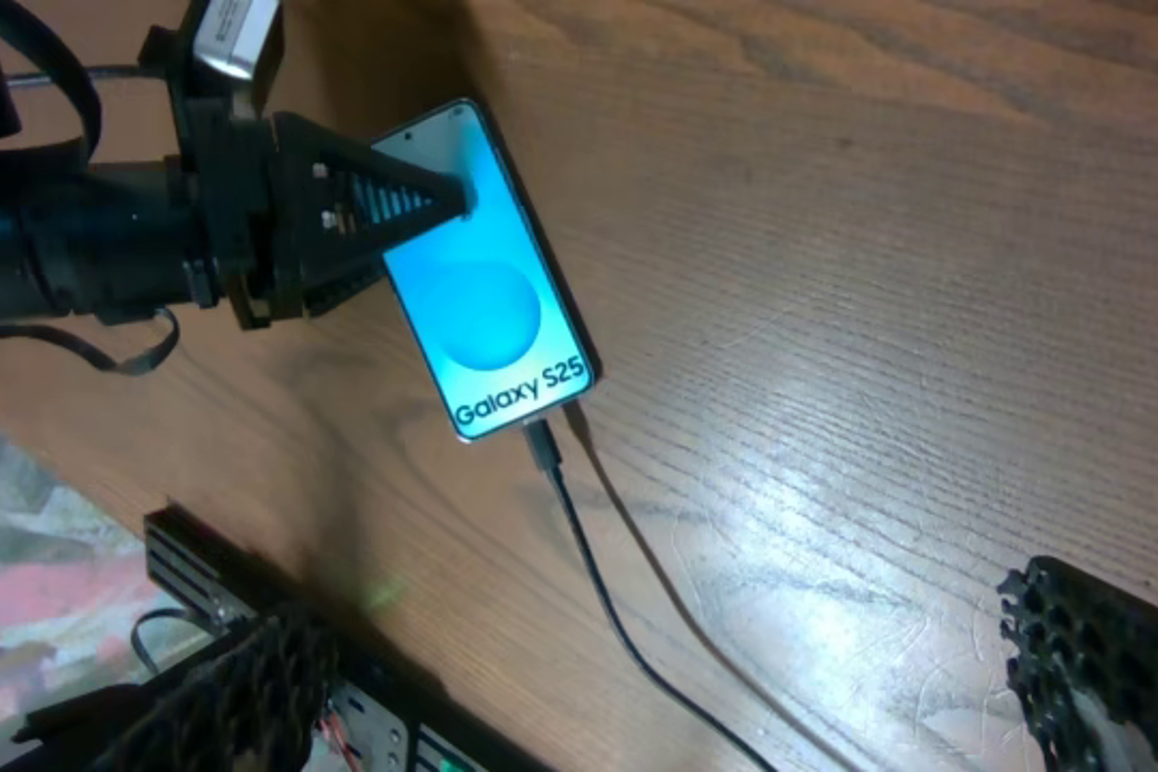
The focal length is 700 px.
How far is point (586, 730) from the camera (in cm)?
37.8
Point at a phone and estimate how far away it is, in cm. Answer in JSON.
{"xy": [481, 292], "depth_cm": 31.8}
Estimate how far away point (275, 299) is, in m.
0.275
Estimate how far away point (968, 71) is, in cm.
22.4
